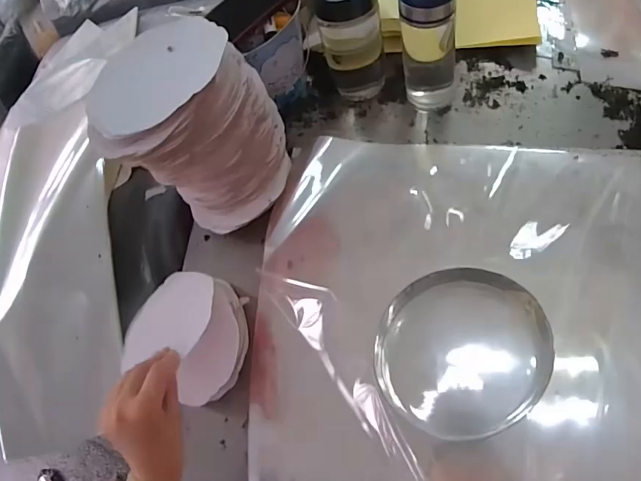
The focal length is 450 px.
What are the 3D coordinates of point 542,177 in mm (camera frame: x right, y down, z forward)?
(266, -80, 500)

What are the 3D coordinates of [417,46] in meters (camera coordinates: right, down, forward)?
(0.098, -0.228, 0.493)

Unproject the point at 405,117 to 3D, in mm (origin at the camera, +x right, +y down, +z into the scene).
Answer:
(109, -167, 597)

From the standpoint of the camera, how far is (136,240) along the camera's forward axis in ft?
2.036

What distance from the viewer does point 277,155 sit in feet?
1.857

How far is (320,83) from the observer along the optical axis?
660mm

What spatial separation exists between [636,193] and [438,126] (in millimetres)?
277

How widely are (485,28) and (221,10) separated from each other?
42.9 cm

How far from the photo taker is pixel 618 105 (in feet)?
1.717

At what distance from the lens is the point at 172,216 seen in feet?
2.082

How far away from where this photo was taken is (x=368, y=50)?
535mm

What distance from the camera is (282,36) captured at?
55.6 centimetres

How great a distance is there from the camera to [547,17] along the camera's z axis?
60.9 centimetres

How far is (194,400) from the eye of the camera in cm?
49.9
